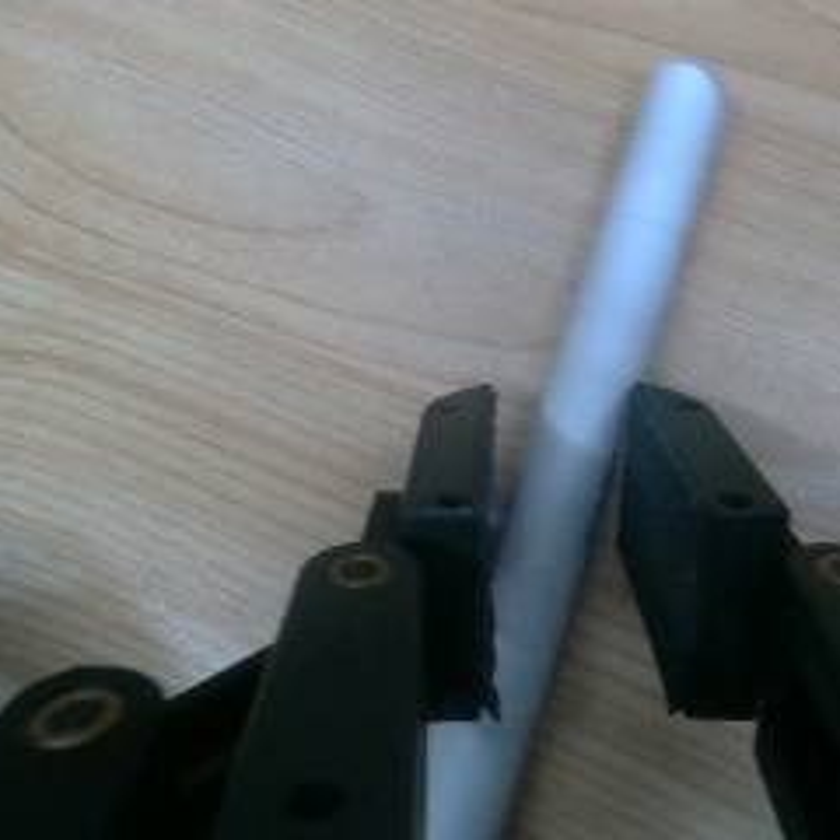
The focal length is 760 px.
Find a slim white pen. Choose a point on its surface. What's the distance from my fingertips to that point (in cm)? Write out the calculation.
Where the fingertips would meet: at (545, 463), depth ≈ 11.2 cm
Slim white pen: at (614, 299), depth ≈ 9.9 cm
Forward = object depth - fingertip depth = 9.9 - 11.2 = -1.3 cm
Right of the fingertips ≈ 0.8 cm
Down from the fingertips ≈ -2.2 cm
Total distance = √(forward² + right² + down²) = √((-1.3)² + 0.8² + (-2.2)²) = 2.7 cm
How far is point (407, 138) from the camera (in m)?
0.128
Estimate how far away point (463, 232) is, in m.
0.123
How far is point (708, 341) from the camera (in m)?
0.117
